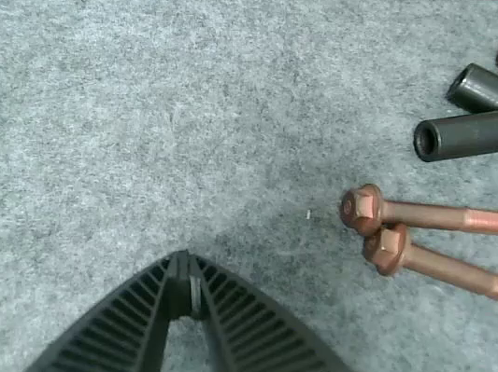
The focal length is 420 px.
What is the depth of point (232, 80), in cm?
19.3
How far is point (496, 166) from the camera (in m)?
0.185
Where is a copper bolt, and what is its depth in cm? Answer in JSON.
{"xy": [366, 210], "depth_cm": 15.7}
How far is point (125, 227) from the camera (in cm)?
16.6
